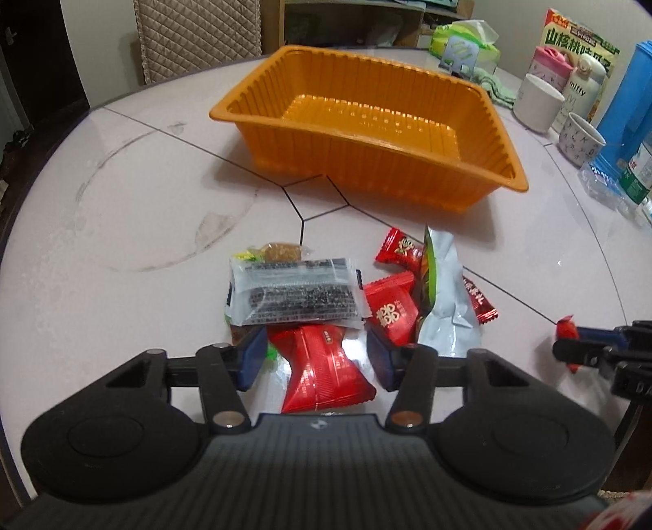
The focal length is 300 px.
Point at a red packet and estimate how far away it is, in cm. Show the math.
Pixel: (390, 301)
Edges: (371, 316), (416, 305)
Size in pixels = sqrt((416 - 371)^2 + (316 - 305)^2) = 46 px
Real size ≈ 2.9 cm
Distance from the camera = focal length * real size / size in pixels = 300 * 2.9 / 46 = 18.9 cm
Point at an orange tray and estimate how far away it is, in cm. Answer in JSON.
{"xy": [395, 129], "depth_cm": 33.7}
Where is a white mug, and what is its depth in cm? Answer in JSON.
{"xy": [540, 102], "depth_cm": 35.4}
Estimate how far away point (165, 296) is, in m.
0.20
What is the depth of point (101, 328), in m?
0.18
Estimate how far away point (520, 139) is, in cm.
37.8
